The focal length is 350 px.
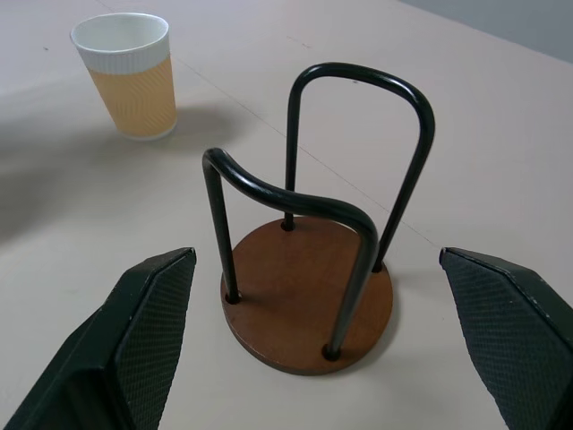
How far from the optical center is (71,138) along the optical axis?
0.32 m

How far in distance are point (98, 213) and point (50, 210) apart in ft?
0.12

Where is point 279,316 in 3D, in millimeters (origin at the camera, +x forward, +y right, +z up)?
(201, -1, -57)

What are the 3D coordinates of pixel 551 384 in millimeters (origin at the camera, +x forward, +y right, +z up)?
(62, 48, -30)

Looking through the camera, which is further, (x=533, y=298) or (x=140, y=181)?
(x=140, y=181)

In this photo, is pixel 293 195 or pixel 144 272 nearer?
pixel 144 272

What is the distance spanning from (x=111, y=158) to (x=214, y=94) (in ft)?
0.42

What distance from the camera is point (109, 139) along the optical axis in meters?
0.32

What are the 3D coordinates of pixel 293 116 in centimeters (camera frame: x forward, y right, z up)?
(18.4, 0.6, 5.2)

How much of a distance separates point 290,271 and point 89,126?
0.815 ft

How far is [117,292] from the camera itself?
7.1 cm

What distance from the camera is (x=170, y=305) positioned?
3.21 inches

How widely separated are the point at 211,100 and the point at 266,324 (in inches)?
10.04

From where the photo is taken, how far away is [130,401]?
0.202ft

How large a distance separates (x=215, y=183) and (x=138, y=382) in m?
0.08

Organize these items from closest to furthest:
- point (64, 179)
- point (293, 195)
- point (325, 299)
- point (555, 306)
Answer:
1. point (555, 306)
2. point (293, 195)
3. point (325, 299)
4. point (64, 179)

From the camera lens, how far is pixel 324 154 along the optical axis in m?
0.31

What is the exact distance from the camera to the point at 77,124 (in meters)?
0.33

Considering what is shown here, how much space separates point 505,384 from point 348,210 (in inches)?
2.11

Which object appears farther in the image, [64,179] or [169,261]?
[64,179]

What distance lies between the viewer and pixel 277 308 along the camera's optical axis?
0.20 meters

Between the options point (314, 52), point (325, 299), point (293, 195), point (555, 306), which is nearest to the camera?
point (555, 306)

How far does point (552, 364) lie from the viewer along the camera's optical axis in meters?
0.06
